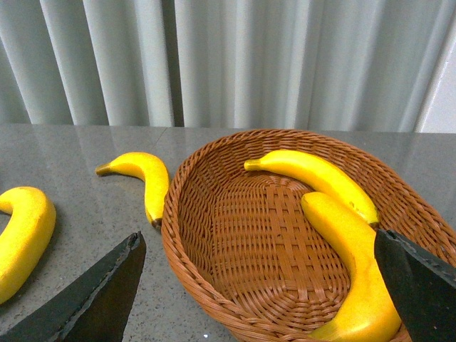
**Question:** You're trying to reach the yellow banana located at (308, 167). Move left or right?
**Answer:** right

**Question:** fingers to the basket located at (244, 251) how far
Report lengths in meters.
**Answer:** 0.203 m

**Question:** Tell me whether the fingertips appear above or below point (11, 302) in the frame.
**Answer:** above

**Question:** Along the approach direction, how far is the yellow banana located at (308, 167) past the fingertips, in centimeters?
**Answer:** 26.3 cm

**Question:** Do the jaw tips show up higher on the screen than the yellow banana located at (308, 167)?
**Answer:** no

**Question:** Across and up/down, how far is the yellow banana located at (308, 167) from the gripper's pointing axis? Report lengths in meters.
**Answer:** 0.099 m to the right, then 0.116 m down

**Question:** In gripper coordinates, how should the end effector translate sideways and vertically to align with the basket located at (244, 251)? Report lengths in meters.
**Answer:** 0.008 m to the right, then 0.147 m down

